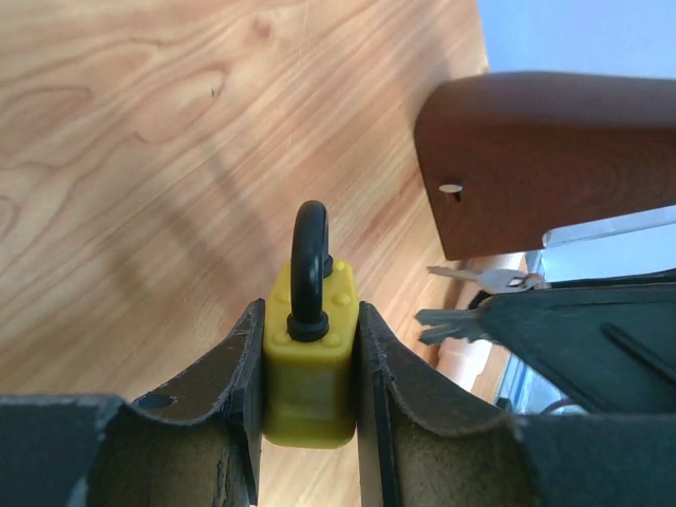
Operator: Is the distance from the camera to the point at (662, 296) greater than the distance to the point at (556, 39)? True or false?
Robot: False
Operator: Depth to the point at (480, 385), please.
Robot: About 39.7 cm
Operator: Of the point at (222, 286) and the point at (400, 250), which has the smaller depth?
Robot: The point at (222, 286)
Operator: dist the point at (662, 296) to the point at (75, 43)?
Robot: About 18.3 cm
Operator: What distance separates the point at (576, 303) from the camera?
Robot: About 14.4 cm
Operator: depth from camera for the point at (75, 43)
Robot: About 12.1 cm
